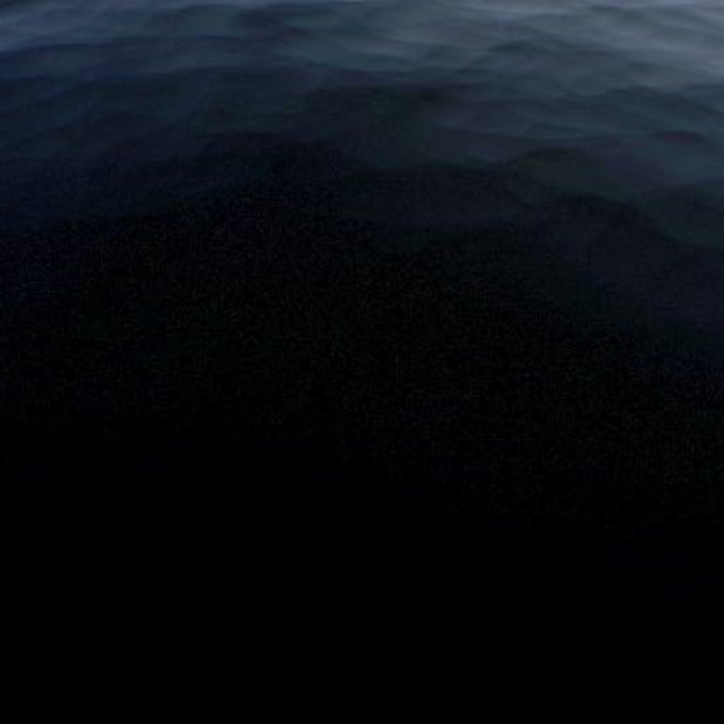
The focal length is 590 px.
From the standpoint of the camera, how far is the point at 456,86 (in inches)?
926

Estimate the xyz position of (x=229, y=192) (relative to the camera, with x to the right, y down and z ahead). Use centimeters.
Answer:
(-404, -534, 1811)

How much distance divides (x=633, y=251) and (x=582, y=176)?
404 centimetres

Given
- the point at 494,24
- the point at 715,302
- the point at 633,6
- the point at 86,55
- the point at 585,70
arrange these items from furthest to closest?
the point at 633,6, the point at 494,24, the point at 585,70, the point at 86,55, the point at 715,302

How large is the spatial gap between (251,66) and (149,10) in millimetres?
7611

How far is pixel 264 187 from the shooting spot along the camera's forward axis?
60.3ft

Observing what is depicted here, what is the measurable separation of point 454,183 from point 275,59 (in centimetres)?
1116

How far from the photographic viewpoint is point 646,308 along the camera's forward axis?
50.7 ft

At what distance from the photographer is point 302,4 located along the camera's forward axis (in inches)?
1124

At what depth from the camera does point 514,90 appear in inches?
928

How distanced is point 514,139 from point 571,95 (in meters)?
5.06

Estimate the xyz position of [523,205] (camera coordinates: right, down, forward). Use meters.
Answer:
(5.27, -5.13, 18.25)

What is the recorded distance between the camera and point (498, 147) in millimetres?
20521

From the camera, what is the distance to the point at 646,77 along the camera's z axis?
2503 cm

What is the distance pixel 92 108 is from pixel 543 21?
73.8ft

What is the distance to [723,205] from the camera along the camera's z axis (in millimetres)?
18781

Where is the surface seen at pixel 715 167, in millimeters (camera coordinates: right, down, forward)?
(13146, -7289, 20363)

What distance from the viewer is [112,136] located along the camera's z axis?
19923 millimetres

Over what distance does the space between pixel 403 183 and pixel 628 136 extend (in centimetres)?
986

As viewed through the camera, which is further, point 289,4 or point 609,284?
point 289,4

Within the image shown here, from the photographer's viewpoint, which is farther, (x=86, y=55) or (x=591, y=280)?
(x=86, y=55)

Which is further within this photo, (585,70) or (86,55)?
(585,70)

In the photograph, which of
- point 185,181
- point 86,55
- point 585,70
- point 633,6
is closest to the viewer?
point 185,181
